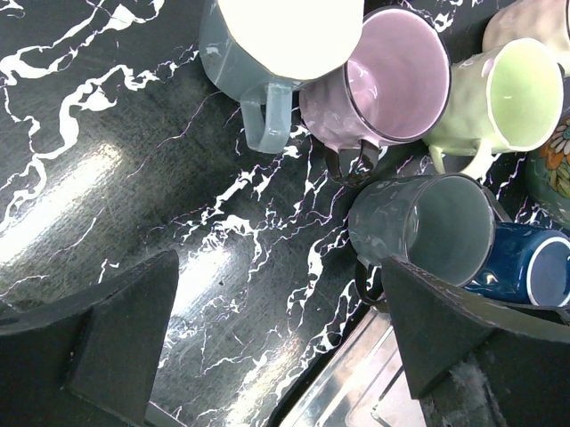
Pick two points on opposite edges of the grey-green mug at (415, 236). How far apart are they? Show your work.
Real span ≈ 11.4 cm
Edge pixels: (353, 247), (494, 223)
Apparent span = sqrt((494 - 353)^2 + (247 - 223)^2) = 143 px
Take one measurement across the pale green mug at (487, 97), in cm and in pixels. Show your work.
Real span ≈ 8.4 cm
Edge pixels: (469, 59), (513, 151)
Apparent span = sqrt((513 - 469)^2 + (151 - 59)^2) = 102 px
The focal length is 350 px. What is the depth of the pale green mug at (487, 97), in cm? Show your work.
Distance from the camera = focal length * real span / apparent span = 350 * 8.4 / 102 = 28.8 cm
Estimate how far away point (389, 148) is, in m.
0.337
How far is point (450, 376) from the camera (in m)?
0.090
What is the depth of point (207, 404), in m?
0.292
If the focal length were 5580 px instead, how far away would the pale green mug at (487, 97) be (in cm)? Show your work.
Distance from the camera = focal length * real span / apparent span = 5580 * 8.4 / 102 = 459.5 cm
